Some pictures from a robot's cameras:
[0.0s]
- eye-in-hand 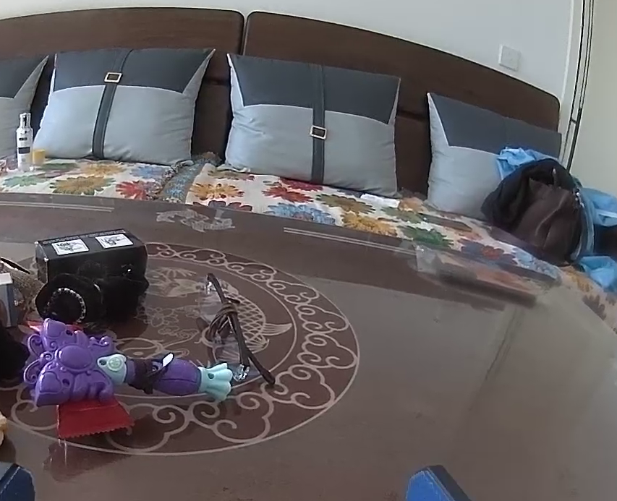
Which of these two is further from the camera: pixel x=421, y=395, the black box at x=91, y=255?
the black box at x=91, y=255
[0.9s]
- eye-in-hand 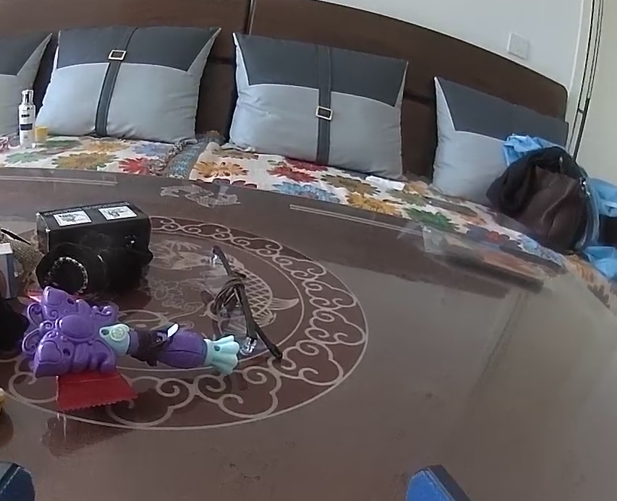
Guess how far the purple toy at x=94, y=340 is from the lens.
0.216 m
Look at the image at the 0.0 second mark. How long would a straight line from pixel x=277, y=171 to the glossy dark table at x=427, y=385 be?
1.101 m
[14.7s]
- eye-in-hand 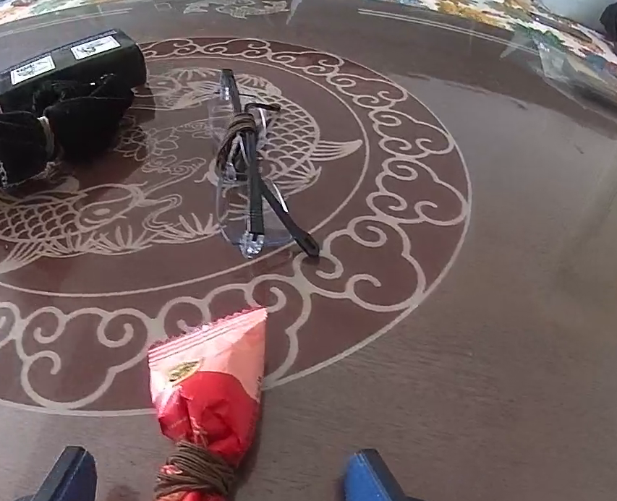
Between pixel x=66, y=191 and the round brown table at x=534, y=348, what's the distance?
0.231 m
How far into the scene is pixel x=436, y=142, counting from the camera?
0.253 m
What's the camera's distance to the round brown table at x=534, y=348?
0.161 m
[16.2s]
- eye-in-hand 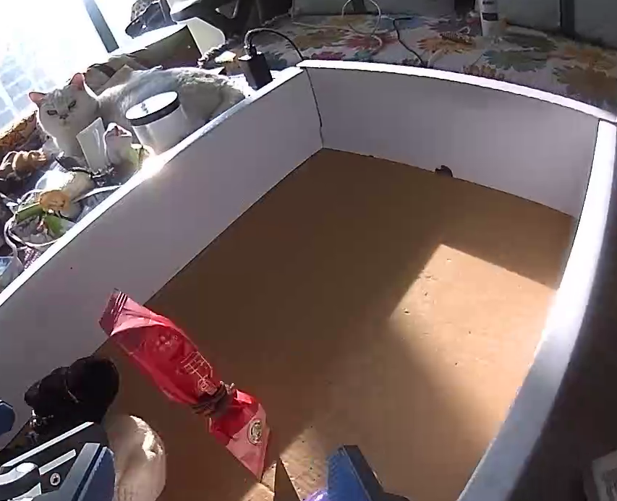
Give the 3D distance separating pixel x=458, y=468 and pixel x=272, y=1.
1.614 m
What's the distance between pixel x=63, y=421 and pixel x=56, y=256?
0.123 m
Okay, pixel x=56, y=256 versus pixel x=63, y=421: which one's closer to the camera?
pixel x=63, y=421
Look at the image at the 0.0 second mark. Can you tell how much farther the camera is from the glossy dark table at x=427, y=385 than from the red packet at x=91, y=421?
0.137 m
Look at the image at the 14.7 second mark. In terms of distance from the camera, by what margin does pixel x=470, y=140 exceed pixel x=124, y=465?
0.142 m
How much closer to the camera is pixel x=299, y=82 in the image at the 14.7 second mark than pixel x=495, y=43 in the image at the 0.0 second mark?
1.322 m
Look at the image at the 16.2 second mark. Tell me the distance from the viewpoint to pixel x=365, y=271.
0.339 m
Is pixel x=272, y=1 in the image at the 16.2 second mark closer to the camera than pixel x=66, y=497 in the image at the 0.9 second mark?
nope
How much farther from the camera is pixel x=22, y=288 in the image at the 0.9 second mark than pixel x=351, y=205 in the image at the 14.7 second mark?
0.104 m
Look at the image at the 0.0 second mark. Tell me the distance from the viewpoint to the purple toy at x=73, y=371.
0.213 m
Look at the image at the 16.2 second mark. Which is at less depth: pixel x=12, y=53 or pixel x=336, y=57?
pixel x=336, y=57
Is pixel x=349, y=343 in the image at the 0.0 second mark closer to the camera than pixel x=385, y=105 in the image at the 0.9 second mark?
yep
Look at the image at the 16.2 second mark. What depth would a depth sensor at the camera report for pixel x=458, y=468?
0.216 m
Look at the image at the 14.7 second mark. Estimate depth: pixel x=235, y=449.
0.110 m
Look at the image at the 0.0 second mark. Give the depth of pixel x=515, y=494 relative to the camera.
0.245 m
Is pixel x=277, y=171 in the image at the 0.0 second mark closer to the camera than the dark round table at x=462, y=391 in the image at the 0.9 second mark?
nope
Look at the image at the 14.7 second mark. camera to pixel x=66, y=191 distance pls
0.206 m
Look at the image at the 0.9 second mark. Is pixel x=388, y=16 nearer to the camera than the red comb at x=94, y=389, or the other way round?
the red comb at x=94, y=389
